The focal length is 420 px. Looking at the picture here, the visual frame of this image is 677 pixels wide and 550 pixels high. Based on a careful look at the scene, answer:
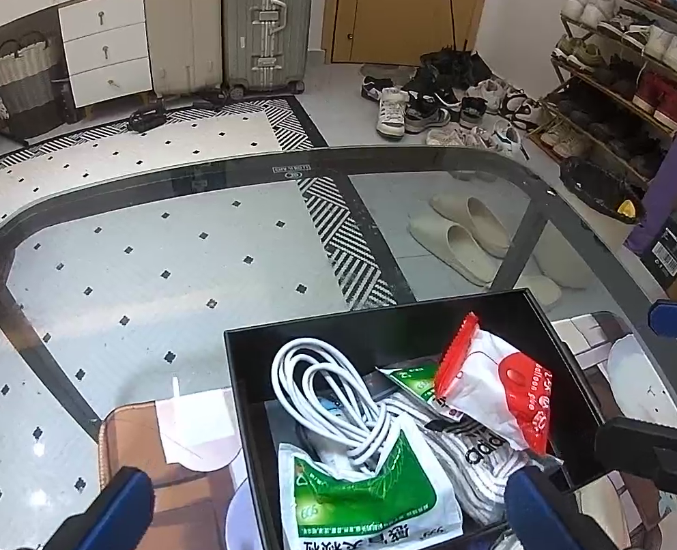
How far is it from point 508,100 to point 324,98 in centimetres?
87.7

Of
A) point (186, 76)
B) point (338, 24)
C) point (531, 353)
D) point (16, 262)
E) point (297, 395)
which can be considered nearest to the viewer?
point (297, 395)

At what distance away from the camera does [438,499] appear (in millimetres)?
157

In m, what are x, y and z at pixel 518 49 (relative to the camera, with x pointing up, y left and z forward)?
(1.262, -0.952, 1.889)

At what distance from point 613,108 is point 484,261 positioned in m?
1.093

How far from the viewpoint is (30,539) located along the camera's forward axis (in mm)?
455

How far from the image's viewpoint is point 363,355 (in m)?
0.231

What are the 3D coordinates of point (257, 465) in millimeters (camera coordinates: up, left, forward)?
(-83, 36, 169)

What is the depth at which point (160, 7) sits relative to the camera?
4.158ft

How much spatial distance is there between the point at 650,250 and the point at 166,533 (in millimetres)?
1543

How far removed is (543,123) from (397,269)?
130.3cm

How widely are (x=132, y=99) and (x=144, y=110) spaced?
170 mm

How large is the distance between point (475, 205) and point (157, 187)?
2.942ft

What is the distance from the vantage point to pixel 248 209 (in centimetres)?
109.4

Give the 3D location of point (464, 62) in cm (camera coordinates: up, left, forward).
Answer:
(117.6, -66.8, 199.8)

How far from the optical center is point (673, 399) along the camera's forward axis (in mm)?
281

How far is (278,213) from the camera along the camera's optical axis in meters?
1.091

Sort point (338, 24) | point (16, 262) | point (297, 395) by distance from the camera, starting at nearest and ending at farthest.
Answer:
point (297, 395) → point (16, 262) → point (338, 24)

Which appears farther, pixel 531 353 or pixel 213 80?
pixel 213 80

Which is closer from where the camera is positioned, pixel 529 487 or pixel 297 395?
pixel 529 487

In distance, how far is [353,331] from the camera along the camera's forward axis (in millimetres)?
213

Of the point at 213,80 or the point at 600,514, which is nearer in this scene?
the point at 600,514

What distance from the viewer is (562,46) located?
4.493 ft
